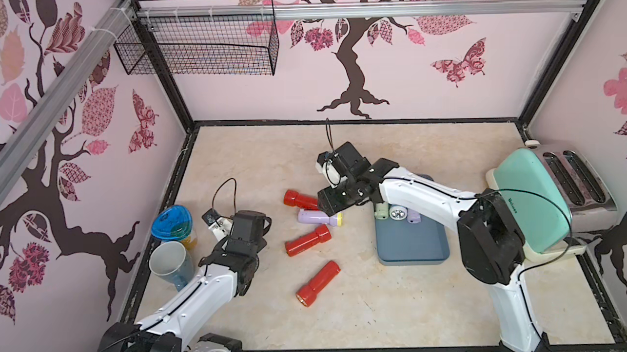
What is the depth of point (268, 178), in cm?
108.9
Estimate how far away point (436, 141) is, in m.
1.179
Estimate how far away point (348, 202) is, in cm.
82.0
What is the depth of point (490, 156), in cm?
116.9
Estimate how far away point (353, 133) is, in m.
1.208
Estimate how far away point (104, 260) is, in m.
0.840
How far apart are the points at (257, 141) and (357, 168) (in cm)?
55.1
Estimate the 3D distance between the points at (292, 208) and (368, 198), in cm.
37.5
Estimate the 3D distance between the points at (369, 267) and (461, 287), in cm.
23.0
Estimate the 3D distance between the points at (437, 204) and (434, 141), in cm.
62.7
